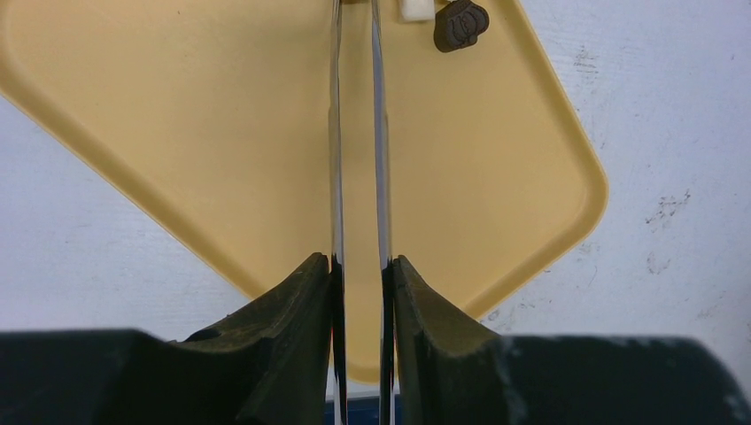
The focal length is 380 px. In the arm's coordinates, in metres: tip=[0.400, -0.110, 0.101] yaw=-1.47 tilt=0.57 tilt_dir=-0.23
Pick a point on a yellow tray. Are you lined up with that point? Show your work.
Yellow tray: at (175, 86)
Spot straight below the gripper: (336, 196)
Error right in the image ~ -0.081 m
Error up in the image ~ 0.063 m
Image right, in the arm's axes = (cos(yaw), sin(yaw)) = (cos(-1.47), sin(-1.47)) = (0.101, -0.995)
Image up, in the arm's axes = (-sin(yaw), cos(yaw)) = (0.995, 0.101)
Move = error right * image right + error up * image up = -0.081 * (0.101, -0.995) + 0.063 * (0.995, 0.101) = (0.055, 0.087) m
Goal = tip + move = (0.400, -0.110) + (0.055, 0.087) = (0.455, -0.023) m
Length of the move = sqrt(0.055**2 + 0.087**2) = 0.103 m
Lined up (within 0.02 m)? 0.103 >= 0.02, so no
